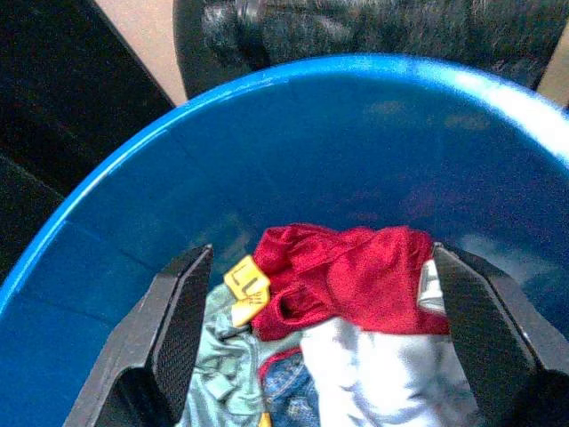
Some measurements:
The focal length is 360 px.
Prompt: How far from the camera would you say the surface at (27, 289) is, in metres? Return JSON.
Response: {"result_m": 0.214}

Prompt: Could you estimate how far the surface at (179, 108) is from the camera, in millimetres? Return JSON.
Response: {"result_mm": 242}

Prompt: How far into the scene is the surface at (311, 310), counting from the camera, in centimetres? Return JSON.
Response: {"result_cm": 26.2}

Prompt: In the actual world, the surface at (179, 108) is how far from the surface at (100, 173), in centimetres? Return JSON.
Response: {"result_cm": 6.7}

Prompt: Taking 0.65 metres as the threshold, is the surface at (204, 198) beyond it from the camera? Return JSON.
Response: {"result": false}

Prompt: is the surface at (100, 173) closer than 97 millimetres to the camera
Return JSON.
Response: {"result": false}

